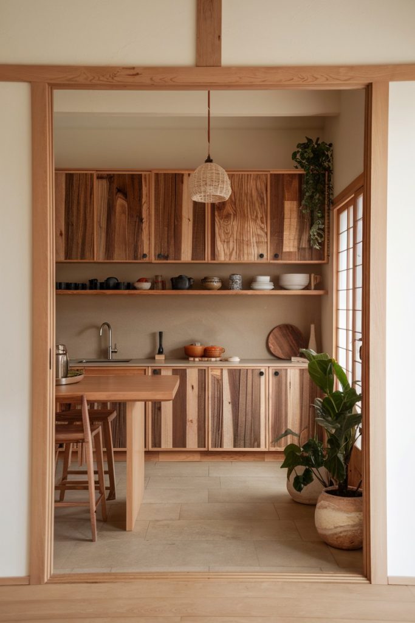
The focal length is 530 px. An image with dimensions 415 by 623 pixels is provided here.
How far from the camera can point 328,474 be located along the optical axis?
3.50 metres

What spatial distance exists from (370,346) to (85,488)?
1.95 metres

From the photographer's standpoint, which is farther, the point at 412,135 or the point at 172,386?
the point at 172,386

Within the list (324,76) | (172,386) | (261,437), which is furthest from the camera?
(261,437)

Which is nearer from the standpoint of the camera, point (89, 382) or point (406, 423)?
point (406, 423)

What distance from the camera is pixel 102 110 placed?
4641 millimetres

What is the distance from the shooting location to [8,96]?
2.63m

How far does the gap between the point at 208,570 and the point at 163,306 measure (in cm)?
299

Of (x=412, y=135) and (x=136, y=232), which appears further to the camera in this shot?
(x=136, y=232)

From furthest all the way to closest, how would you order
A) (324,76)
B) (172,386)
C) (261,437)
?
(261,437) > (172,386) > (324,76)

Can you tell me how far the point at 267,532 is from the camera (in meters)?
3.30

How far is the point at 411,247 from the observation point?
8.74ft

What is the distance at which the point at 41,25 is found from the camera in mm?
2609

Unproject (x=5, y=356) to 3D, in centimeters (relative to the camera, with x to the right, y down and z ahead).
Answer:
(-100, 22, 263)

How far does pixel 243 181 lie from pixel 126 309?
67.6 inches

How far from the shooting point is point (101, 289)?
514 cm

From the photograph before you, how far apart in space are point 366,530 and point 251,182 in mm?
3258

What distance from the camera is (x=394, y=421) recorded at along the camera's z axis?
2662mm

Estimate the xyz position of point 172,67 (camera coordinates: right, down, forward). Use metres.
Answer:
(-0.17, -1.21, 2.63)

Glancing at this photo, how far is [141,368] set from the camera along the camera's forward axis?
15.8 ft

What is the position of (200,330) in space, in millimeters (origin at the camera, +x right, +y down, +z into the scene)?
(-74, 193, 5367)

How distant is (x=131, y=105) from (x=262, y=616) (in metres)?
3.99

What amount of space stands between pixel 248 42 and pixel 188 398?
3.05 m
